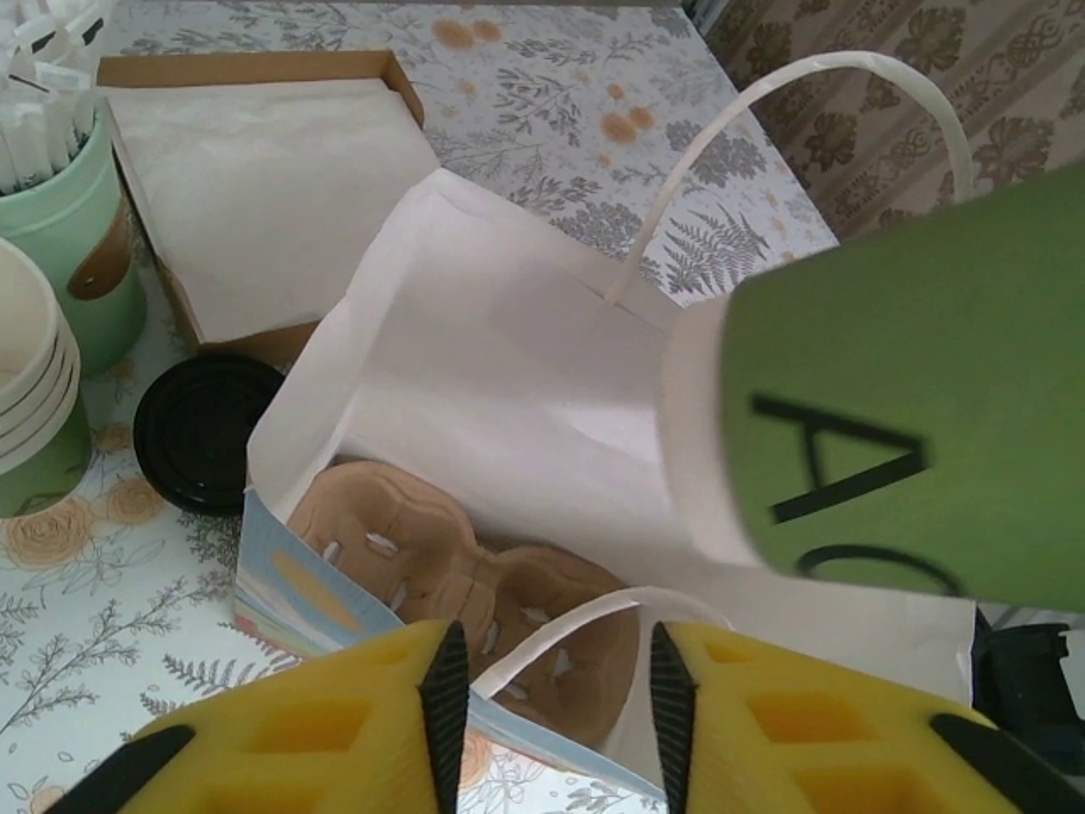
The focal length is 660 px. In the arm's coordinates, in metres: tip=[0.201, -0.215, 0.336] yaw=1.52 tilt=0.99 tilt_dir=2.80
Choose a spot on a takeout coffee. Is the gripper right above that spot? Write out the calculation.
Takeout coffee: pixel (880, 441)
Where the gripper would land: (321, 724)
Offset right in the image ≈ 0.043 m
Offset up in the image ≈ 0.029 m
Image right, in the arm's axes = (cos(yaw), sin(yaw)) = (cos(1.52), sin(1.52)) = (0.051, 0.999)
Image up, in the arm's axes = (-sin(yaw), cos(yaw)) = (-0.999, 0.051)
Move = offset right · image right + offset up · image up = 0.043 · (0.051, 0.999) + 0.029 · (-0.999, 0.051) = (-0.027, 0.044) m
New position = tip + move = (0.201, -0.215) + (-0.027, 0.044) = (0.174, -0.171) m
Length of the move = √((-0.027)² + 0.044²) = 0.052 m
Lined up (within 0.02 m)? 0.052 ≥ 0.02, so no
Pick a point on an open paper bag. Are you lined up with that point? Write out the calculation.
Open paper bag: pixel (492, 358)
Where the gripper would land: (321, 724)
Offset right in the image ≈ 0.028 m
Offset up in the image ≈ 0.127 m
Image right, in the arm's axes = (cos(yaw), sin(yaw)) = (cos(1.52), sin(1.52)) = (0.051, 0.999)
Image up, in the arm's axes = (-sin(yaw), cos(yaw)) = (-0.999, 0.051)
Move = offset right · image right + offset up · image up = 0.028 · (0.051, 0.999) + 0.127 · (-0.999, 0.051) = (-0.125, 0.034) m
New position = tip + move = (0.201, -0.215) + (-0.125, 0.034) = (0.076, -0.181) m
Length of the move = √((-0.125)² + 0.034²) = 0.130 m
Lined up (within 0.02 m)? 0.130 ≥ 0.02, so no
